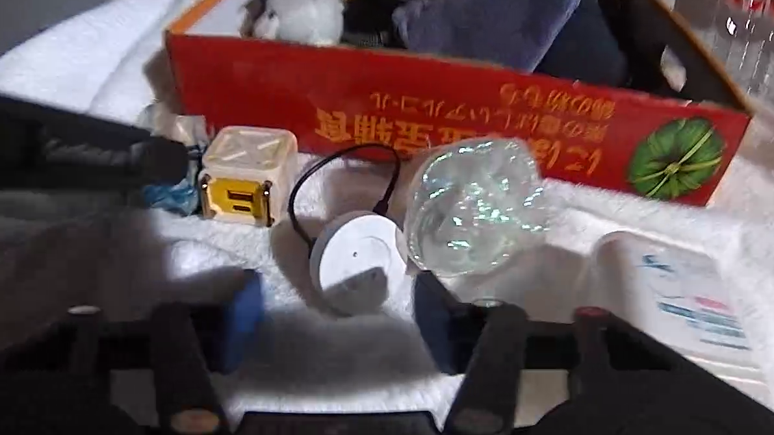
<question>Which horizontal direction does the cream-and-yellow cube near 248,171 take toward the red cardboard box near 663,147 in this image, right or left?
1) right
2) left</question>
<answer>1</answer>
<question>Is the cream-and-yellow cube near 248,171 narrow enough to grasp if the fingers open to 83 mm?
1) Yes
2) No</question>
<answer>1</answer>
